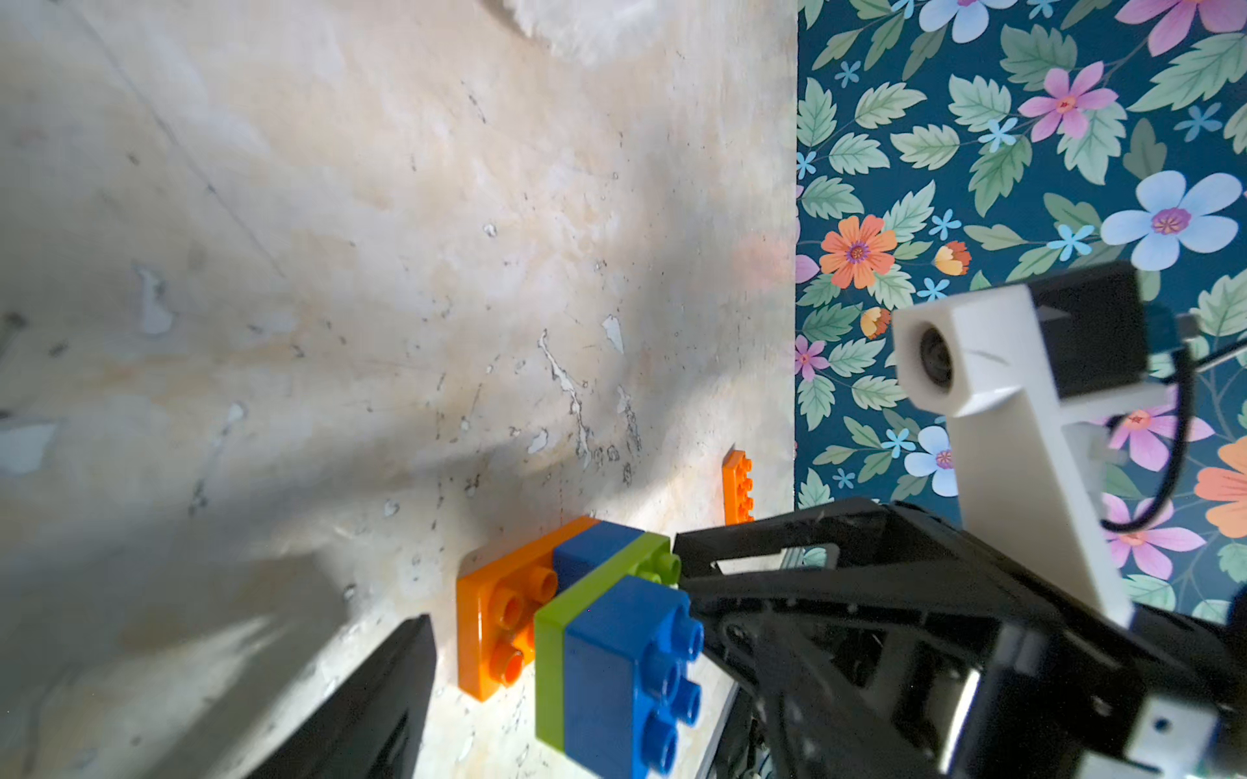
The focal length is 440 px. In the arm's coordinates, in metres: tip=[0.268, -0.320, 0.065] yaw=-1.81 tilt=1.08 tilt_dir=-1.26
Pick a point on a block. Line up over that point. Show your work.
Block: at (608, 647)
Where the gripper would land: (466, 592)
Offset right in the picture ≈ 0.004 m
Offset up in the picture ≈ -0.004 m
Picture right, in the arm's axes = (cos(yaw), sin(yaw)) = (cos(-1.81), sin(-1.81)) = (-0.237, -0.972)
Picture up, in the arm's axes = (-sin(yaw), cos(yaw)) = (0.972, -0.237)
Move = offset right × picture right + offset up × picture up = 0.004 × (-0.237, -0.972) + (-0.004) × (0.972, -0.237) = (-0.005, -0.003) m
Target = tip + move = (0.268, -0.320) + (-0.005, -0.003) = (0.263, -0.323) m
Distance to move = √((-0.005)² + (-0.003)²) = 0.006 m
Lined up to begin with (within 0.02 m)? 0.006 < 0.02, so yes
